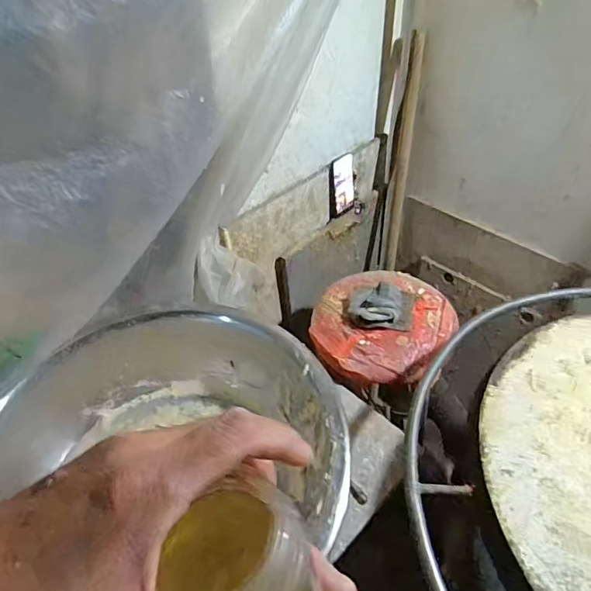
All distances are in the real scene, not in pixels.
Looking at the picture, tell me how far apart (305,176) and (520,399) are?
0.699 meters

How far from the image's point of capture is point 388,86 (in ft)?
3.958

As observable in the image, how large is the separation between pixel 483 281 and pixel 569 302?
0.726ft

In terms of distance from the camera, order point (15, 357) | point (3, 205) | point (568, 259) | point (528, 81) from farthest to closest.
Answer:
point (568, 259)
point (528, 81)
point (15, 357)
point (3, 205)

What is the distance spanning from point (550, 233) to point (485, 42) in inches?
18.47

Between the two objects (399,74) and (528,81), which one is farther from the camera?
(399,74)

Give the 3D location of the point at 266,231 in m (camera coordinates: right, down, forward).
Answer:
(-0.069, -0.153, 1.097)

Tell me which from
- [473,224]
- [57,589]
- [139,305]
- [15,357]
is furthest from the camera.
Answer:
[473,224]

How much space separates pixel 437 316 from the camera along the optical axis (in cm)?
100.5

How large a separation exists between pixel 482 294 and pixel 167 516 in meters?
1.290

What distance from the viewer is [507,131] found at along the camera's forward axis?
1.096 metres

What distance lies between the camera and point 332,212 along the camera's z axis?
122.4 cm

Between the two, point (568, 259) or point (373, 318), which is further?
point (568, 259)

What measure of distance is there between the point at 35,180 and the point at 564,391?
853 mm

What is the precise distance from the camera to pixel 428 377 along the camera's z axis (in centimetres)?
75.6

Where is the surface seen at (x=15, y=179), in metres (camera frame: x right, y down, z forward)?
(-0.397, -0.164, 0.651)

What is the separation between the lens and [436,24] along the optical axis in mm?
1071

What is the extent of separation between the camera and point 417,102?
117.8cm

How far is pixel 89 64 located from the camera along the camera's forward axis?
2.119ft

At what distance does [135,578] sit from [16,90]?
2.135 ft

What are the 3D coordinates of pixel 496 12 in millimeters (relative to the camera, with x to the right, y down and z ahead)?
(428, -601, 979)

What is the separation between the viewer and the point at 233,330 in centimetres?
93.5

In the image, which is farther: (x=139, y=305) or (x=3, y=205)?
(x=139, y=305)
